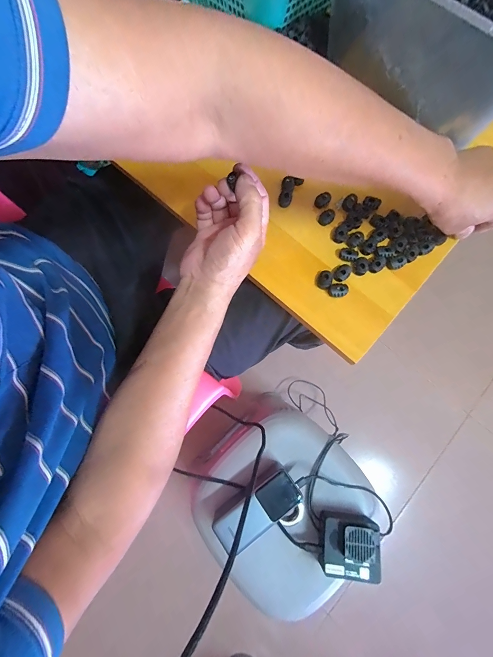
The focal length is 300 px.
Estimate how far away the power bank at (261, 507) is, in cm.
44.9
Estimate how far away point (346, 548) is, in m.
0.41
